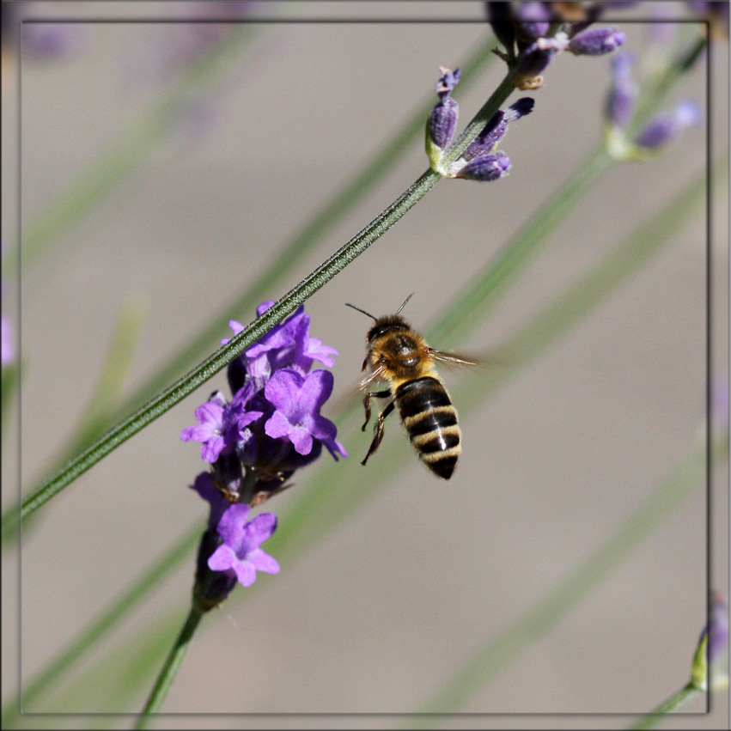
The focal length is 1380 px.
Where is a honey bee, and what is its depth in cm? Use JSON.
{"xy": [411, 390], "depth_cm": 12.2}
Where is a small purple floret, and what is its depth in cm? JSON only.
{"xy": [244, 545], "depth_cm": 9.6}
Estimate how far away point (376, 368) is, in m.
0.126
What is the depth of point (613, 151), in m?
0.130
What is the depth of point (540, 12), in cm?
8.8
